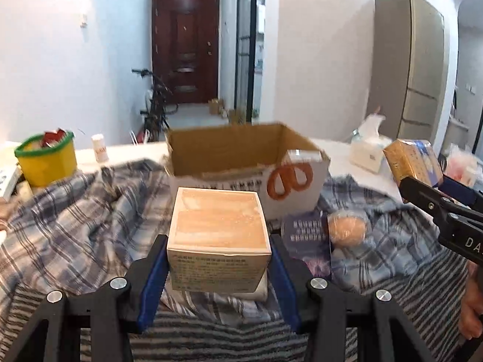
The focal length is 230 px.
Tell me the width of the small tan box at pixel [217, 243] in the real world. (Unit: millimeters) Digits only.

49

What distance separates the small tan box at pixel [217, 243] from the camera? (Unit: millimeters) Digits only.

106

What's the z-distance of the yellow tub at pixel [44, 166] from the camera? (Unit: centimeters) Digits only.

35.9

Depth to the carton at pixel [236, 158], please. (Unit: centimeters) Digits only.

39.8

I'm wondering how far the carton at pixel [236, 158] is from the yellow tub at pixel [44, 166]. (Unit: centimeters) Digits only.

38.1

